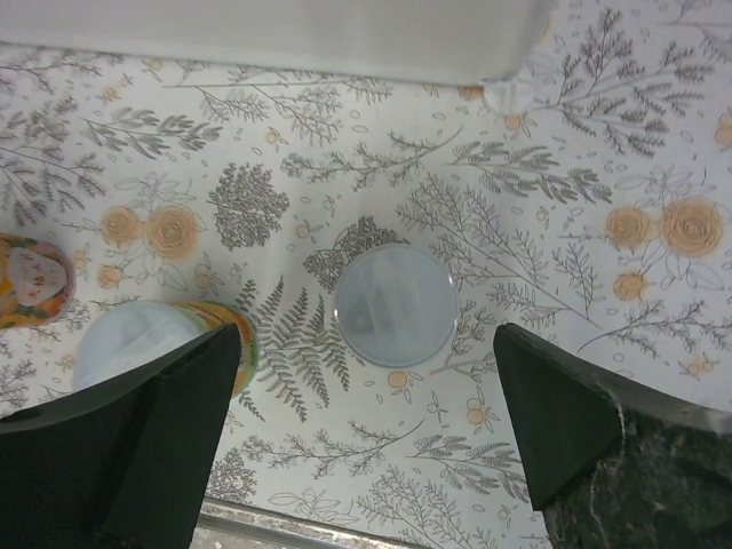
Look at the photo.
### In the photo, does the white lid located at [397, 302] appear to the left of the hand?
Nope

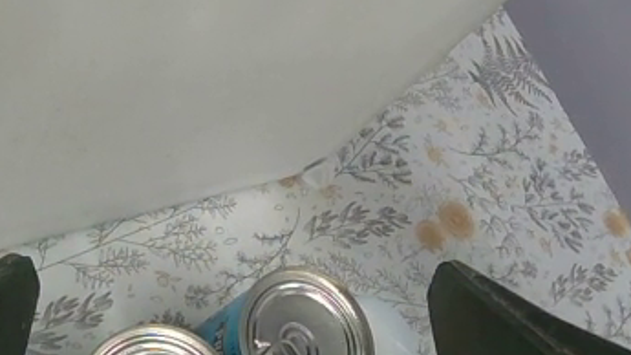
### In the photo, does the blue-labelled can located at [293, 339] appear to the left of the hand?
Nope

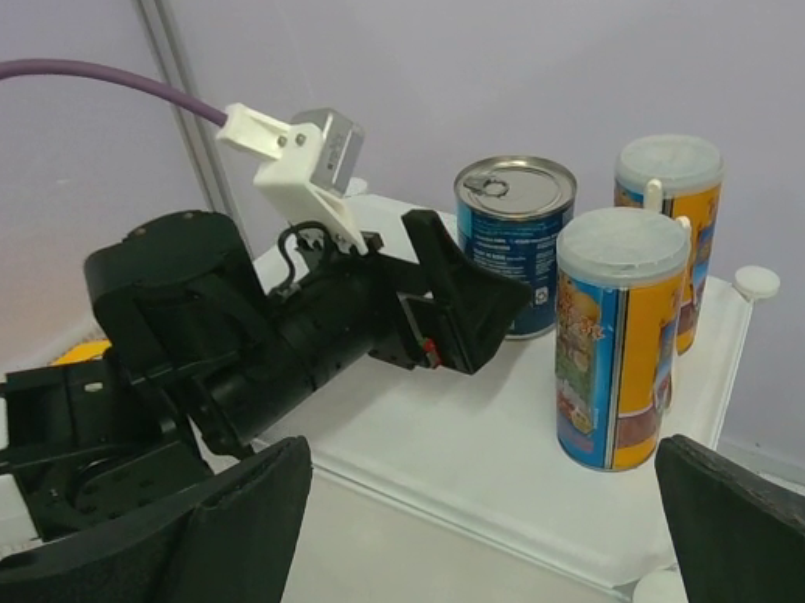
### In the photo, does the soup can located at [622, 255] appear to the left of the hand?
Nope

